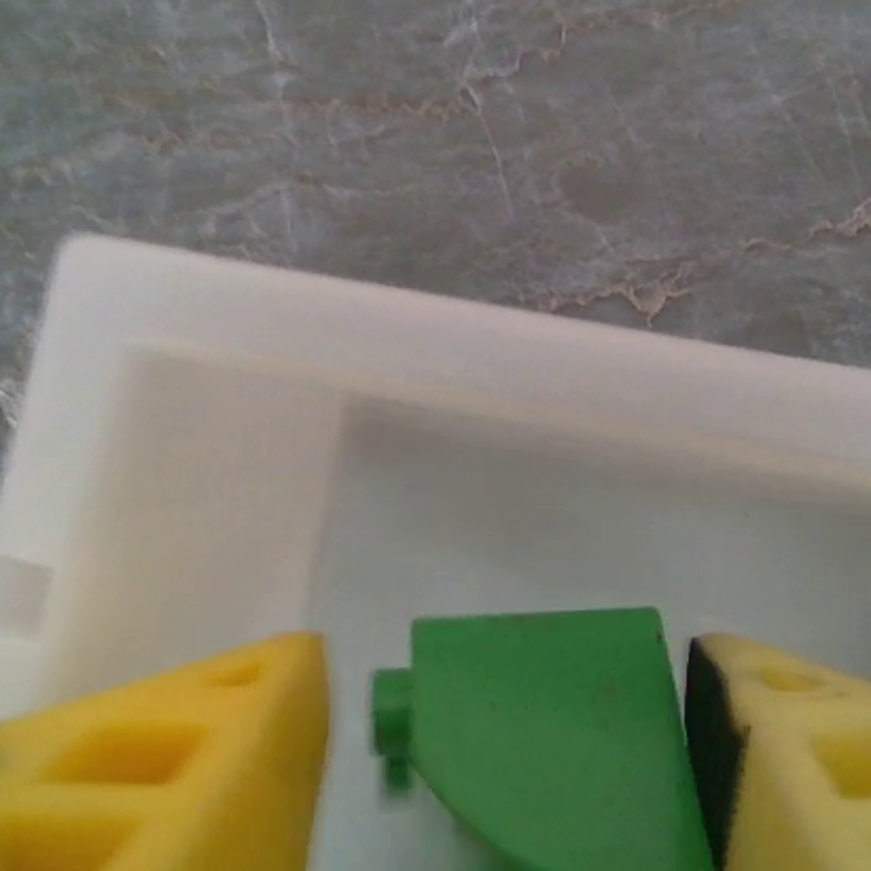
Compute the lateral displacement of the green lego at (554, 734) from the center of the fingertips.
Right 0.6cm.
